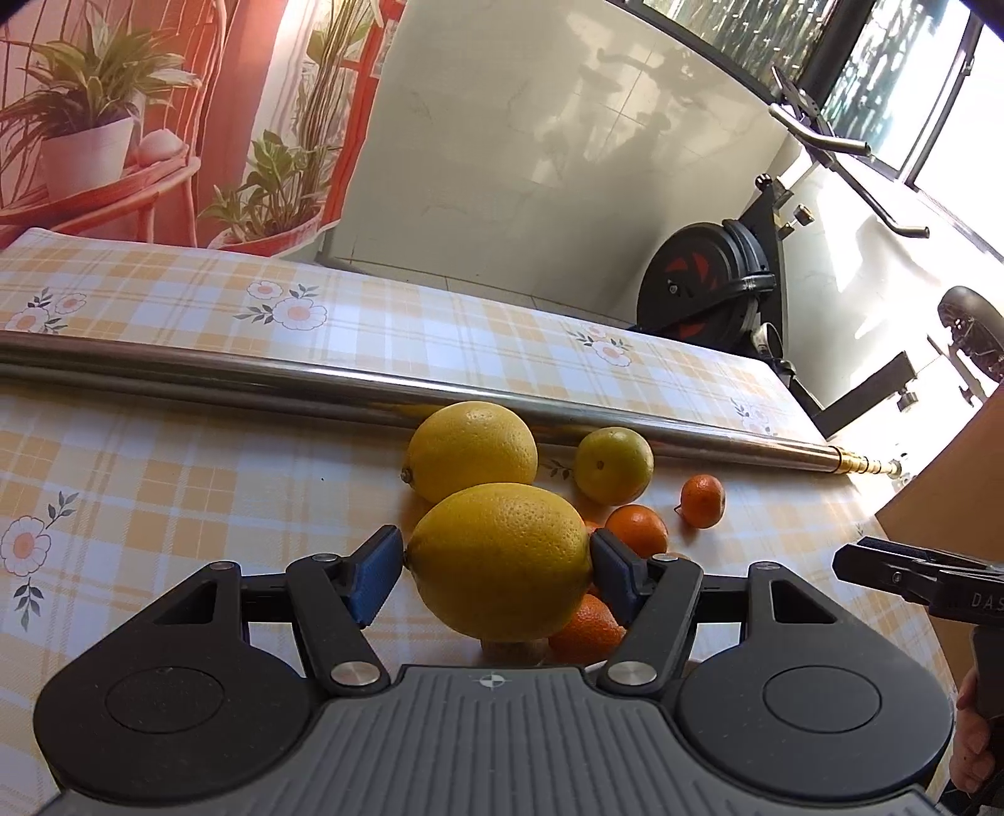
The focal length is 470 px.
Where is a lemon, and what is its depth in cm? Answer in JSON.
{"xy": [500, 565], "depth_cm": 12.4}
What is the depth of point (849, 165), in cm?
87.4
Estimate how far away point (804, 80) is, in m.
1.06
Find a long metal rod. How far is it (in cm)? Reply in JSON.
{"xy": [214, 378], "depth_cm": 20.5}
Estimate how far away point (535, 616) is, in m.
0.12
